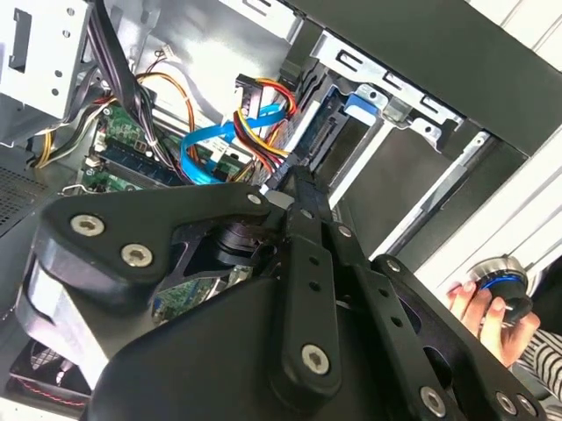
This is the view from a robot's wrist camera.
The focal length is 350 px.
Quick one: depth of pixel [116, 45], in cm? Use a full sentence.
Relative to the camera, pixel [116, 45] sits at a depth of 19.7 centimetres.
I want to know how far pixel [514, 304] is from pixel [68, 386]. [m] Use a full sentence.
The straight-line distance between pixel [514, 304] and pixel [68, 386] is 0.490 metres.
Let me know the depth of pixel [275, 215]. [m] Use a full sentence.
Along the camera's viewing axis, pixel [275, 215] is 0.123 metres out.
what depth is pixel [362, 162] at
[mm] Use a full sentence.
The depth of pixel [362, 162] is 200 millimetres.
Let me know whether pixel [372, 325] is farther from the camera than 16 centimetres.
No
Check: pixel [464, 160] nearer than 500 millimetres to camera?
Yes
